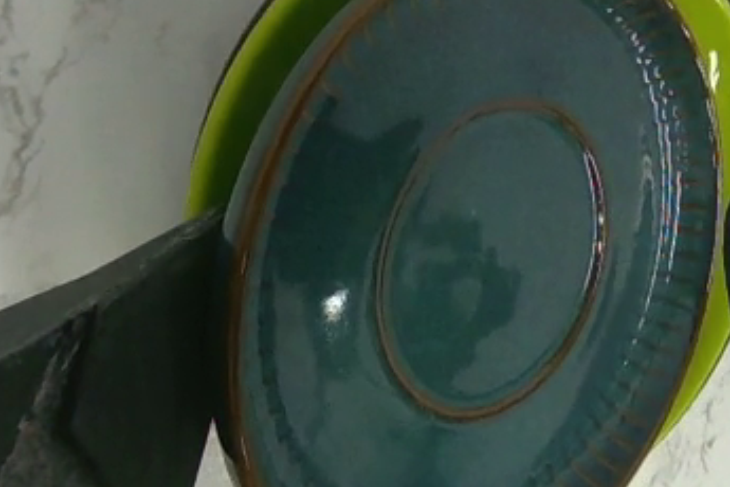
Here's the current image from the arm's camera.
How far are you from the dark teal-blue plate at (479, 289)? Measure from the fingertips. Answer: ~2.6 cm.
